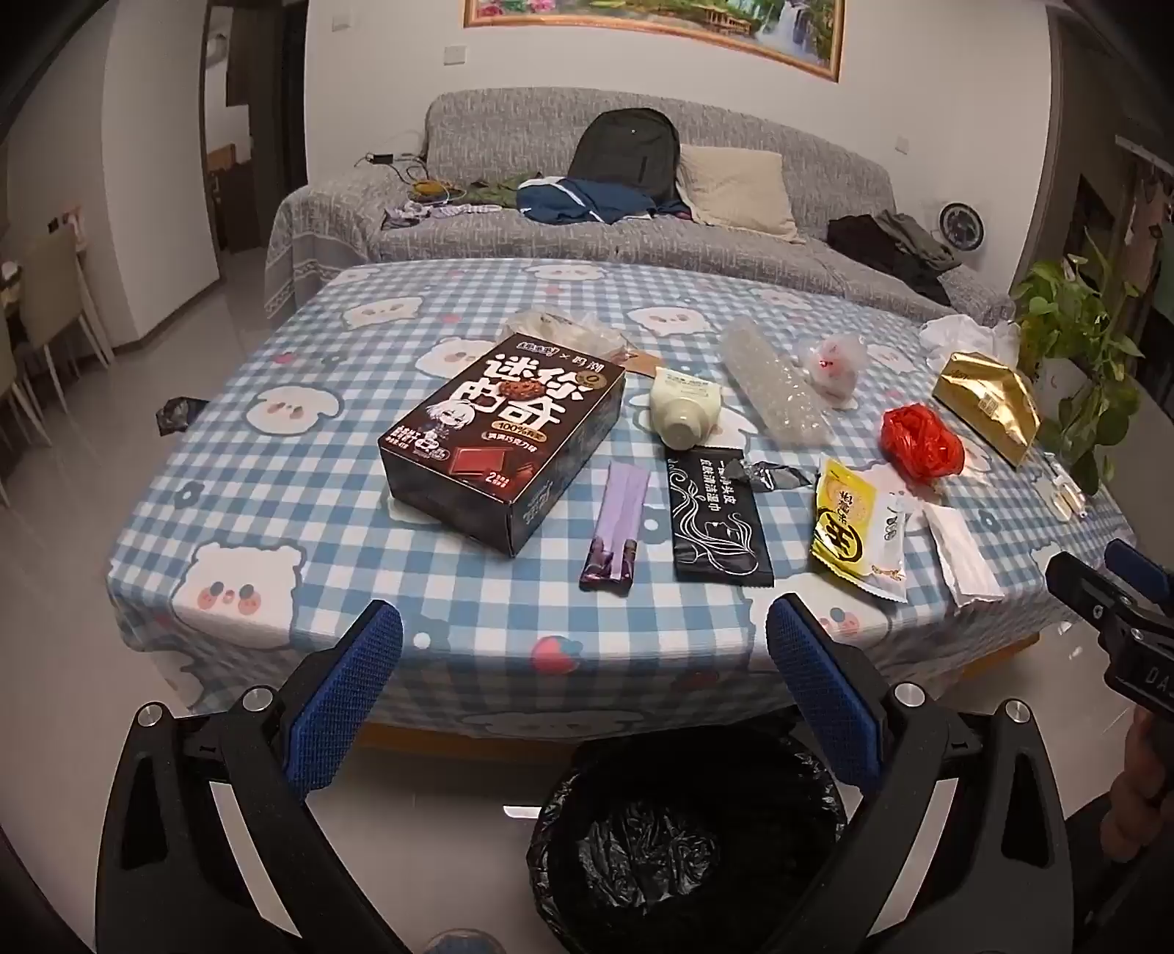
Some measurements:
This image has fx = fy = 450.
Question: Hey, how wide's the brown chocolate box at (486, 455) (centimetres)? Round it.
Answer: 10 cm

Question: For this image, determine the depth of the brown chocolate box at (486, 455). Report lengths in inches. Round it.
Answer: 9 in

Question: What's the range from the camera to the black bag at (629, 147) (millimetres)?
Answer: 1219 mm

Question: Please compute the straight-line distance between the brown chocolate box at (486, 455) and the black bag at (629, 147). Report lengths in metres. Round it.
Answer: 1.51 m

